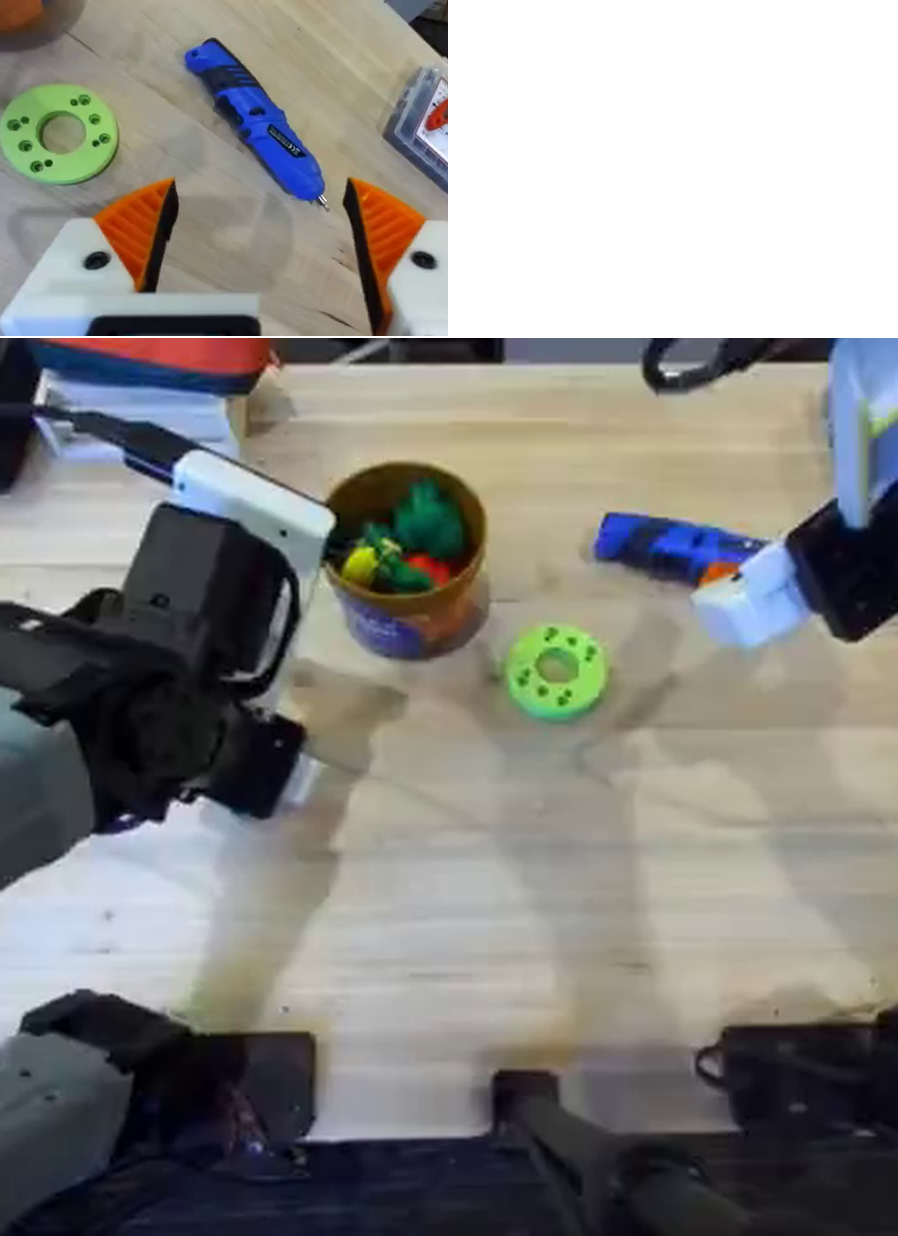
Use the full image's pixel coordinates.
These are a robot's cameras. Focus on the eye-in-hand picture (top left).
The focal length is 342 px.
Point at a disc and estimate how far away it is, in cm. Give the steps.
Position in the image: (59, 133)
Edge pixels: (58, 85), (58, 183)
Apparent size = 183 − 85 = 98 px
Real size ≈ 8.6 cm
Depth = focal length × real size ÷ apparent size = 342 × 8.6 ÷ 98 = 30.0 cm
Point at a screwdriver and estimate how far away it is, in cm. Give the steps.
Position in the image: (256, 116)
Edge pixels: (196, 47), (325, 202)
Apparent size = √((325 − 196)² + (202 − 47)²) = 202 px
Real size ≈ 22.6 cm
Depth = focal length × real size ÷ apparent size = 342 × 22.6 ÷ 202 = 38.3 cm
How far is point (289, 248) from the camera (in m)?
0.389
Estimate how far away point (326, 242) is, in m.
0.408
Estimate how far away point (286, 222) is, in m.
0.391
